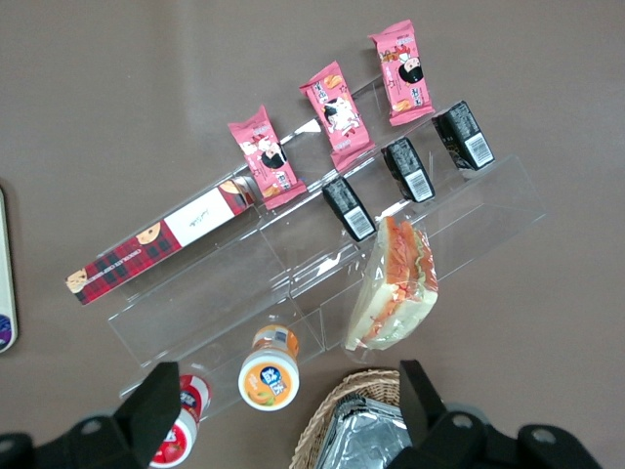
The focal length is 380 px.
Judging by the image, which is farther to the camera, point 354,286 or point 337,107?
point 354,286

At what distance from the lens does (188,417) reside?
0.357 metres

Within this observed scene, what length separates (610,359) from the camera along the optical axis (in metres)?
0.586

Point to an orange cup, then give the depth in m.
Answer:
(270, 370), 0.340 m

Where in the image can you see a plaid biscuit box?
(157, 244)

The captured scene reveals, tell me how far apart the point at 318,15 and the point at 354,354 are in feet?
1.622

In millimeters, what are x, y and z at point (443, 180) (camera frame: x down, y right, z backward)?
(-80, 185, -547)

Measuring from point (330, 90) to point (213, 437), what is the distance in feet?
1.799

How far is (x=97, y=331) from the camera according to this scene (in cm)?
56.9

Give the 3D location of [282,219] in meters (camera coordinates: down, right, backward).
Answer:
(-0.023, -0.050, -0.550)

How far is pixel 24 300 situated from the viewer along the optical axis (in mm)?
562

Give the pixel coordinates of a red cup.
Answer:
(181, 426)

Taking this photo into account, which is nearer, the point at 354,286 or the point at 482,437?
the point at 482,437

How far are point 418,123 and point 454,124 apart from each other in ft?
0.446

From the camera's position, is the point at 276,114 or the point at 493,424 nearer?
the point at 276,114

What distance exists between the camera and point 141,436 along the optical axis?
0.357ft

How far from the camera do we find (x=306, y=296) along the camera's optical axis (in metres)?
0.565

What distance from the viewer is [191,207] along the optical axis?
438mm

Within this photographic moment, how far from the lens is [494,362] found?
0.585 metres

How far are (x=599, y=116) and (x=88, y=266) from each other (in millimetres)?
719
